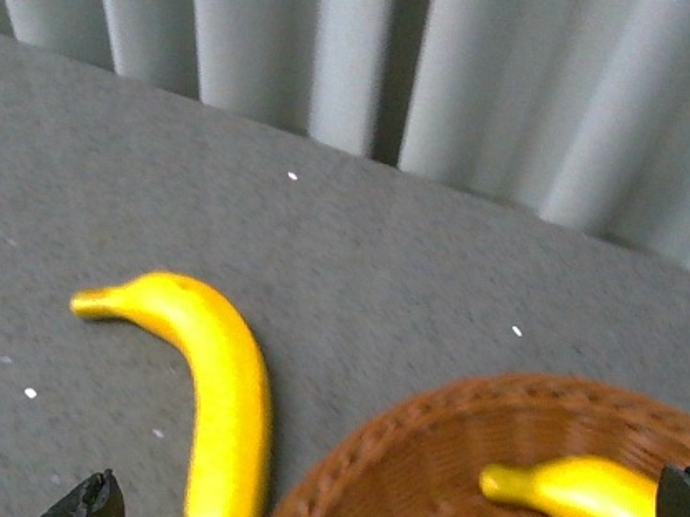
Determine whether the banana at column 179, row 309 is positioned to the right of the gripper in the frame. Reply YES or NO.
NO.
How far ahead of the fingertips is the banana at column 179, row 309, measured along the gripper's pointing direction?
23.7 cm.
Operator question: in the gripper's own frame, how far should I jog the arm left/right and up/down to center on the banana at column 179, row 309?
Left by 8.2 cm / down by 9.4 cm.
